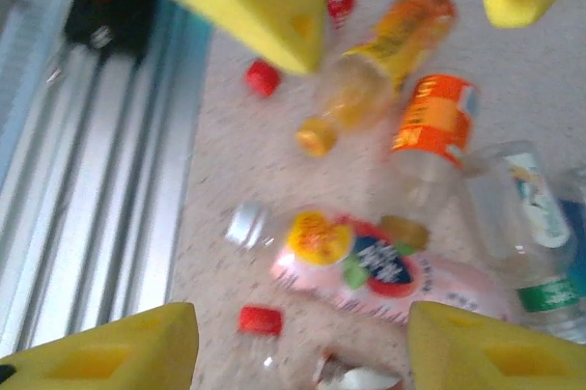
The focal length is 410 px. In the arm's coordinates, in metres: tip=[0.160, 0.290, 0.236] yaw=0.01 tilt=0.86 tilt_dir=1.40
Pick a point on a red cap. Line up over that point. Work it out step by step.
Red cap: pixel (258, 319)
Going straight down, the gripper lands at: (243, 329)
Offset right in the image ≈ 0.009 m
Offset up in the image ≈ 0.006 m
Image right, in the arm's axes = (cos(yaw), sin(yaw)) = (cos(0.01), sin(0.01)) = (1.000, 0.010)
Image up, in the arm's axes = (-sin(yaw), cos(yaw)) = (-0.010, 1.000)
Move = offset right × image right + offset up × image up = 0.009 × (1.000, 0.010) + 0.006 × (-0.010, 1.000) = (0.009, 0.006) m
Target = tip + move = (0.160, 0.290) + (0.009, 0.006) = (0.169, 0.296) m
Length of the move = √(0.009² + 0.006²) = 0.011 m
Lined up before moving (within 0.02 m)? 0.011 < 0.02, so yes
